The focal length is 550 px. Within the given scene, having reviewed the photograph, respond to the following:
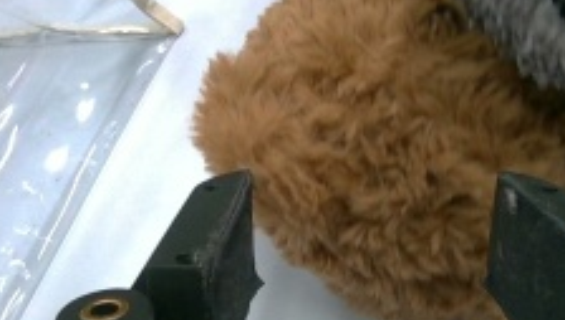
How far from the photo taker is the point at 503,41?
118mm

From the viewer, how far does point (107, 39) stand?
37.8cm

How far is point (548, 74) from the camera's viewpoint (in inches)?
4.27

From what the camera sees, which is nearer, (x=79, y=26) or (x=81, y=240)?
(x=81, y=240)

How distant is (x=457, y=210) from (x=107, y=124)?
0.243 m

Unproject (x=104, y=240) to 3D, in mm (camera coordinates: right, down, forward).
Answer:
(-85, 39, 272)

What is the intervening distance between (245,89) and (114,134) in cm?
19.8

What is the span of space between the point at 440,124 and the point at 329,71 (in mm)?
31

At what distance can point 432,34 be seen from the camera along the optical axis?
0.141m

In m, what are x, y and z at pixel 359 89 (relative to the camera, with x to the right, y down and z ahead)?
(0.019, -0.017, 0.133)

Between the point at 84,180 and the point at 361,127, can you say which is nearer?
the point at 361,127

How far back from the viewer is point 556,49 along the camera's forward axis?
10.6cm

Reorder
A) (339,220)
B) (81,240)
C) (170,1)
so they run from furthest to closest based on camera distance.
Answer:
(170,1) > (81,240) > (339,220)

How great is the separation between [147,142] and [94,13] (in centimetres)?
14.3

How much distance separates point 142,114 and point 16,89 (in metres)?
0.106

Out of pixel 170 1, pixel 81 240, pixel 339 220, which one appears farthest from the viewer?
pixel 170 1

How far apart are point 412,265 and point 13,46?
366mm

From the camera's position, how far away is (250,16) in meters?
0.350

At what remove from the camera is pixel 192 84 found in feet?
1.069

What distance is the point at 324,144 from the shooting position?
0.438 ft

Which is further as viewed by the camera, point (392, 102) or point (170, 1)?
point (170, 1)

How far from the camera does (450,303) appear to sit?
0.468 ft

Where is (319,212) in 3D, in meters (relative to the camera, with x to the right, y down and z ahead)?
(0.009, 0.013, 0.130)
